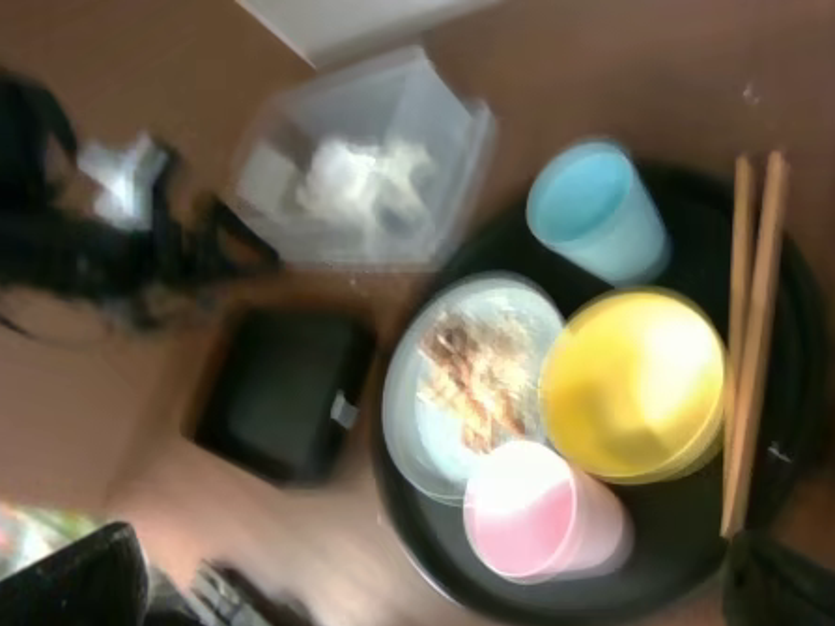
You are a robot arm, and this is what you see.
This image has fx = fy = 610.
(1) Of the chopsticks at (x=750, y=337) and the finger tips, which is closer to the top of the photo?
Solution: The chopsticks at (x=750, y=337).
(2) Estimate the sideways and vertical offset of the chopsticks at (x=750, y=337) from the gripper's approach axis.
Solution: Right: 0.190 metres, then down: 0.081 metres.
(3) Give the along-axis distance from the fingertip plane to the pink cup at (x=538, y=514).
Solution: ~0.201 metres.
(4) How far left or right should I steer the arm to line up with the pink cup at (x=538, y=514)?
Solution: Right: 0.061 metres.
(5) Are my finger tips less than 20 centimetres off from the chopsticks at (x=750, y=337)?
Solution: No.
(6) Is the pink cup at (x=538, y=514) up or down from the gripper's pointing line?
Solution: Down.
